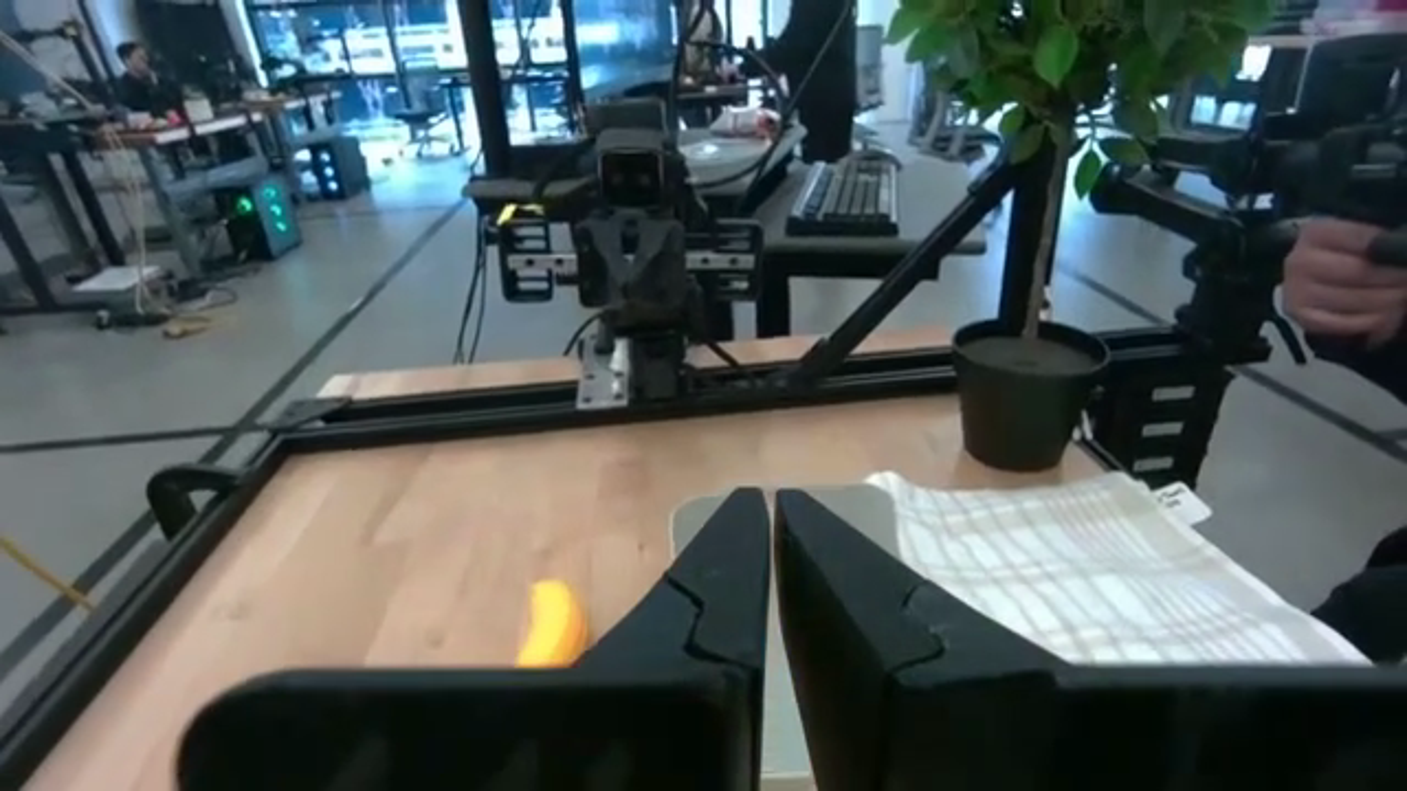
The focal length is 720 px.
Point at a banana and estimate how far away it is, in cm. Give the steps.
Location: (555, 644)
Edge pixels: (530, 624), (585, 624)
Apparent size = 585 − 530 = 55 px
Physical size ≈ 3.2 cm
Depth = focal length × physical size / apparent size = 720 × 3.2 / 55 = 41.9 cm
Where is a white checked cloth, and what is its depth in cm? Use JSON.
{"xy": [1067, 559], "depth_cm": 47.0}
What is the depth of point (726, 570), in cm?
7.7
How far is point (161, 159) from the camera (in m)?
3.504
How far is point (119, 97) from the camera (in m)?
3.371
